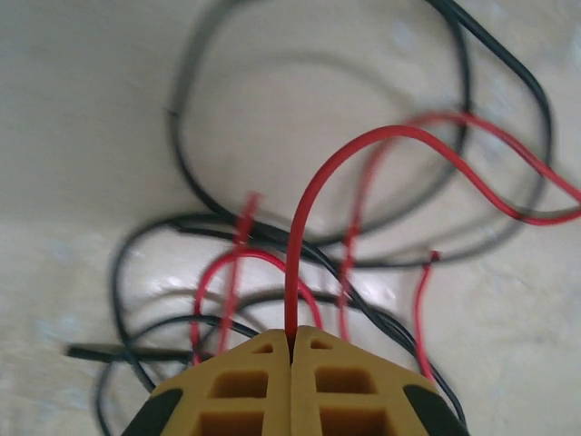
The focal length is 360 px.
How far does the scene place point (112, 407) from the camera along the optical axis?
0.139m

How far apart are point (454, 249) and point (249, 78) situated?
105mm

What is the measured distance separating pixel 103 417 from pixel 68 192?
9.1cm

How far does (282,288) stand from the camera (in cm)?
13.6

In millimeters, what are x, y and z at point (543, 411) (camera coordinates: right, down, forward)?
(140, 106, 191)

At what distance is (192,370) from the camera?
0.071m

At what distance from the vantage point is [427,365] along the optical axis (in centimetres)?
15.8

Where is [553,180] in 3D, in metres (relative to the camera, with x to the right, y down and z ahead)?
(0.109, -0.014, 0.143)

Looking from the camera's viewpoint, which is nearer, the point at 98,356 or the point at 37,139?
the point at 37,139

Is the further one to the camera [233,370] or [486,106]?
[486,106]

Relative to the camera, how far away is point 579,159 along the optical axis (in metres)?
0.144

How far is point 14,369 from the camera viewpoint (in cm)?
12.7

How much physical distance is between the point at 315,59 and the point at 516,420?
21.2cm

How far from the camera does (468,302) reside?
15.7 cm

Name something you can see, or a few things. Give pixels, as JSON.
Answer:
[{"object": "thin glossy red cable", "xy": [292, 255]}]

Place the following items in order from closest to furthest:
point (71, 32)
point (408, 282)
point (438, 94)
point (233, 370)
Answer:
point (233, 370) → point (71, 32) → point (438, 94) → point (408, 282)

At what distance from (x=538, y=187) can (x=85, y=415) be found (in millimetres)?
204

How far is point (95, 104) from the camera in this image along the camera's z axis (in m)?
0.105
